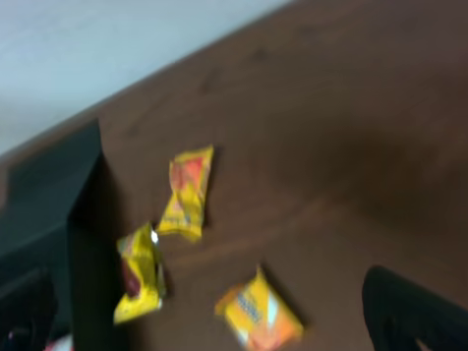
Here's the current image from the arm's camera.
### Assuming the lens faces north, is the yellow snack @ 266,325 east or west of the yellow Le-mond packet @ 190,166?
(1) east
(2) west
1

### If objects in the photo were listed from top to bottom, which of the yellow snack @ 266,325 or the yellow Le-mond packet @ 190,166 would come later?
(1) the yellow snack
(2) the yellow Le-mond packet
1

